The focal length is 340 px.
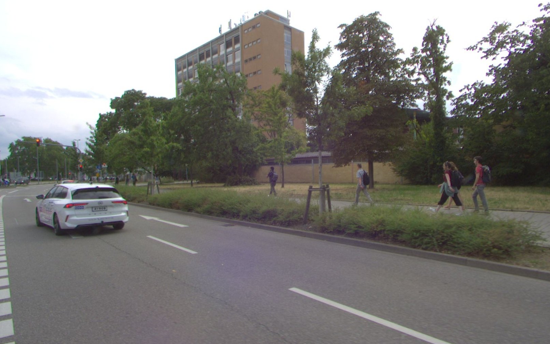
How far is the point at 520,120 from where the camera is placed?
19.9 m

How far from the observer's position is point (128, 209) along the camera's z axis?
9.80m

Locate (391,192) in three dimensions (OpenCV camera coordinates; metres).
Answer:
(6.78, 1.14, 19.34)

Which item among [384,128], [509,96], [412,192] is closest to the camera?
[412,192]

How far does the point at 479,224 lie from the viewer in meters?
6.16

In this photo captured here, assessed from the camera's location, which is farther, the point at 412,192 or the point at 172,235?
the point at 412,192

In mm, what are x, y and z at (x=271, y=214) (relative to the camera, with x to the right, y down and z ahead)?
(-97, 1315, 10807)

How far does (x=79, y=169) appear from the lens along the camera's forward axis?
4995 centimetres

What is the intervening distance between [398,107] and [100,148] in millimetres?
25783

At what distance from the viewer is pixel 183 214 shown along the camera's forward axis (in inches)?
571

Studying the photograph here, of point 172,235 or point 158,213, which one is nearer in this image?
point 172,235

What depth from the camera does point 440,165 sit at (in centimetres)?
2341

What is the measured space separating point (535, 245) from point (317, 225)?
4.65 metres

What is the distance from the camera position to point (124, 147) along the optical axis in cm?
4234

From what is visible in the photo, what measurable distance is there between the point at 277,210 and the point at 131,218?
14.0 feet

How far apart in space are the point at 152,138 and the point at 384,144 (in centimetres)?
1358

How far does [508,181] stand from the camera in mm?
21924

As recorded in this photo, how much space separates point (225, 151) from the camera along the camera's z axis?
103 ft

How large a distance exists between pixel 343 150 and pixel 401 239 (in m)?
16.2

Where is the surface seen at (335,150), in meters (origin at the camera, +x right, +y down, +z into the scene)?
(4.01, -1.42, 22.39)

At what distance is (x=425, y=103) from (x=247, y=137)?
52.4 ft

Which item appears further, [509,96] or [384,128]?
[509,96]

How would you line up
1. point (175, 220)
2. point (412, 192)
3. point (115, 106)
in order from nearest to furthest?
point (175, 220)
point (412, 192)
point (115, 106)
